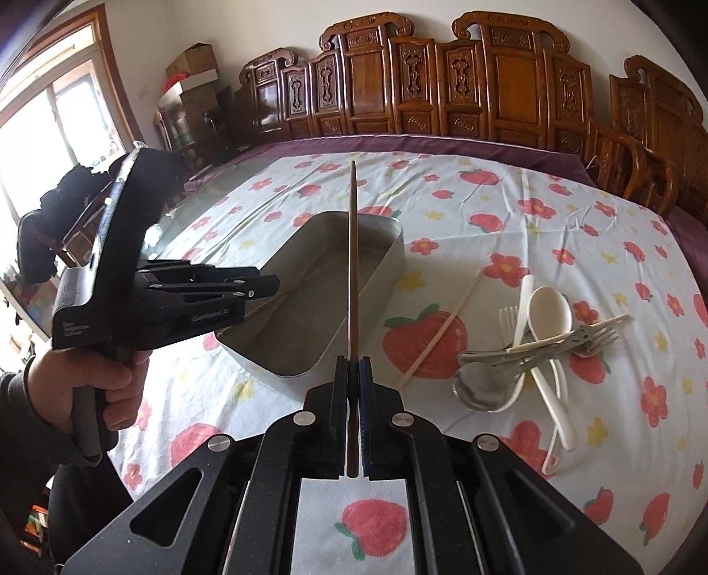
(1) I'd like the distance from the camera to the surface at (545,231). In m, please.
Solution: approximately 0.315 m
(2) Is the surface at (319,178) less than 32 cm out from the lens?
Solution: no
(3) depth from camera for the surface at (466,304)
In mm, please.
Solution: approximately 264 mm
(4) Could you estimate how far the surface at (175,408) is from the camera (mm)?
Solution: approximately 239 mm
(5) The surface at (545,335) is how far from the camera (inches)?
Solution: approximately 8.1 in
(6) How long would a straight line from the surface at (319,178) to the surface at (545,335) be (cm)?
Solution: approximately 53.1 cm
